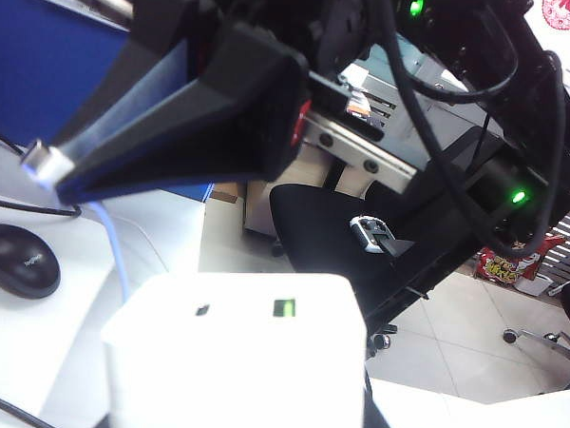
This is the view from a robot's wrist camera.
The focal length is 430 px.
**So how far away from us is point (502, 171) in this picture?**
38.1 centimetres

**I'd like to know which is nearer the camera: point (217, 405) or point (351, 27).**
point (217, 405)

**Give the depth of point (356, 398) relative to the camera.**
7.5 centimetres

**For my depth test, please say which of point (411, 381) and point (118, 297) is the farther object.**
point (411, 381)

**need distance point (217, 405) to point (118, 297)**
50.4 centimetres

